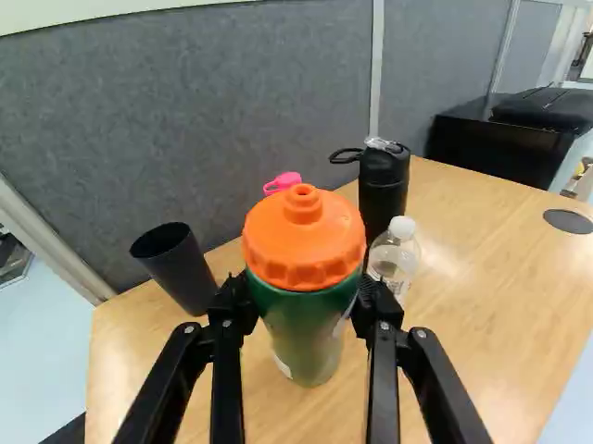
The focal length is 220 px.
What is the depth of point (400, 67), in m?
0.69
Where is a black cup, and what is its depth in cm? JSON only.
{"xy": [171, 270], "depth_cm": 34.2}
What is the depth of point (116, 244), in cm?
47.2
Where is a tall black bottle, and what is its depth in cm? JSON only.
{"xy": [384, 176], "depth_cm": 30.5}
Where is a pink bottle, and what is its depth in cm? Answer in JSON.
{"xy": [287, 176], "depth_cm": 46.4}
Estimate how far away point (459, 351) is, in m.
0.32
